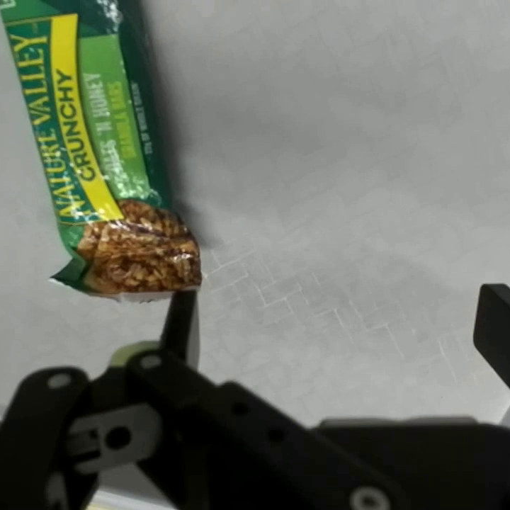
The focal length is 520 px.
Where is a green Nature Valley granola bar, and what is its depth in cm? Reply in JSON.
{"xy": [76, 37], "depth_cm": 15.7}
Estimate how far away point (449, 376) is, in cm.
22.8
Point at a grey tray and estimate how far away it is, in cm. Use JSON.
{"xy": [420, 142], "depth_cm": 18.8}
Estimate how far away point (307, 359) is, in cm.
22.9
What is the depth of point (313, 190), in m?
0.198
